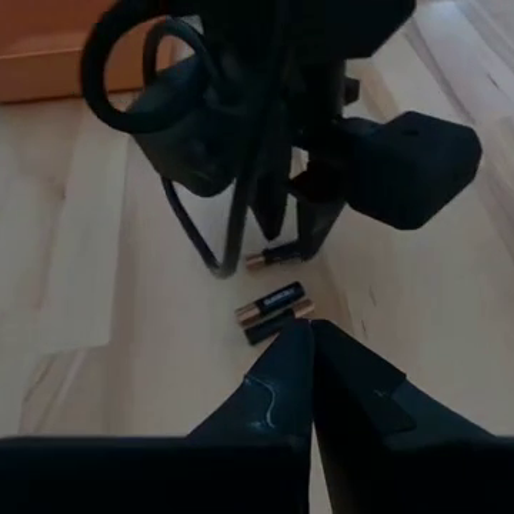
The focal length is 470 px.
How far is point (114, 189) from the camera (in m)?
0.36
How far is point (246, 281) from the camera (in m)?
0.29
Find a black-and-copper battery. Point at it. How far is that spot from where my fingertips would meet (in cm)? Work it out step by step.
Where the fingertips would meet: at (305, 339), depth ≈ 10.9 cm
Black-and-copper battery: at (283, 297), depth ≈ 27.3 cm
Ahead = object depth - fingertip depth = 27.3 - 10.9 = 16.4 cm
Right of the fingertips ≈ 0.3 cm
Down from the fingertips ≈ 0.3 cm
Distance = √(ahead² + right² + down²) = √(16.4² + 0.3² + 0.3²) = 16.4 cm
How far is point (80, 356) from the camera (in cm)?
27.1
